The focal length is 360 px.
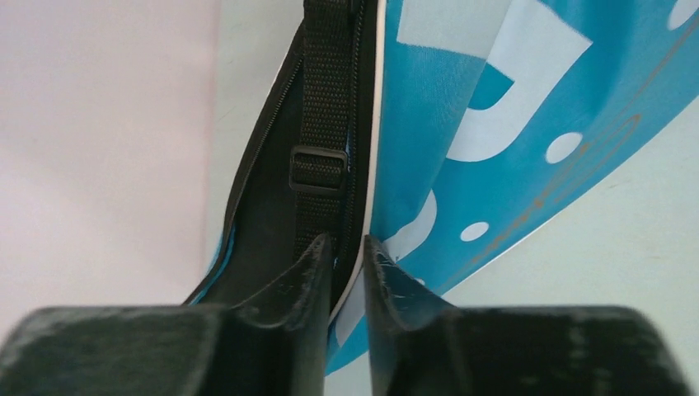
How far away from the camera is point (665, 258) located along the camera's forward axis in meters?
0.225

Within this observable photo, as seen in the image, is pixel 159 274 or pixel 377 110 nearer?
pixel 377 110

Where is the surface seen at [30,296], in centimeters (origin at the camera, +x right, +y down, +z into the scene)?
(-40.6, 12.3, 44.3)

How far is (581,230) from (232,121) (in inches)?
19.42

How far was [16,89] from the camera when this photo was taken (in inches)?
16.57

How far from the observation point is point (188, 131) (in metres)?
0.577

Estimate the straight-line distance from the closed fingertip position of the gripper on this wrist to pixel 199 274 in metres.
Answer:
0.540

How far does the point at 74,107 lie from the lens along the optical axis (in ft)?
1.517

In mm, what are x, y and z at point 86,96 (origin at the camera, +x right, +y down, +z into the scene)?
(-355, -139, 471)

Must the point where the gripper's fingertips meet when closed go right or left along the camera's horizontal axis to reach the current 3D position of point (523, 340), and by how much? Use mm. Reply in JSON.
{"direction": "right", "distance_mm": 17}

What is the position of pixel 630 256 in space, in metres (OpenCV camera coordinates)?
(0.189, 0.038, 0.236)

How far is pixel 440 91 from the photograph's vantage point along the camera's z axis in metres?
0.133

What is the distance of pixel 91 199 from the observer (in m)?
0.484

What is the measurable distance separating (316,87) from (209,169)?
1.749 ft

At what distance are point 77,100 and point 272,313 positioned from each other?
54.5 centimetres

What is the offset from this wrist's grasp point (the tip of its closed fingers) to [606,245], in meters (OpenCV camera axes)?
(0.180, 0.014, 0.096)

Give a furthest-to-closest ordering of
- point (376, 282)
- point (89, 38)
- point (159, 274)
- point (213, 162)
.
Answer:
point (213, 162)
point (159, 274)
point (89, 38)
point (376, 282)

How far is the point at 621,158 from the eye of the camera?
0.234 metres

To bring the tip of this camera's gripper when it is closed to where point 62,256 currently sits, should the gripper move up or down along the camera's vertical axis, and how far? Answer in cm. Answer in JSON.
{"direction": "down", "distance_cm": 5.7}

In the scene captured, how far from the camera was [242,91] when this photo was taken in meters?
0.544

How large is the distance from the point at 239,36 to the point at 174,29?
0.102m

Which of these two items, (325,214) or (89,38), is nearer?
(325,214)

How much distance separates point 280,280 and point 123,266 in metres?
0.534

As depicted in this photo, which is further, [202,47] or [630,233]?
[202,47]

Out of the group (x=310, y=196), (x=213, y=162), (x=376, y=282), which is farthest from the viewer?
(x=213, y=162)

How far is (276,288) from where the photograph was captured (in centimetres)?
9.0

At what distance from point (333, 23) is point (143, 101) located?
513 millimetres
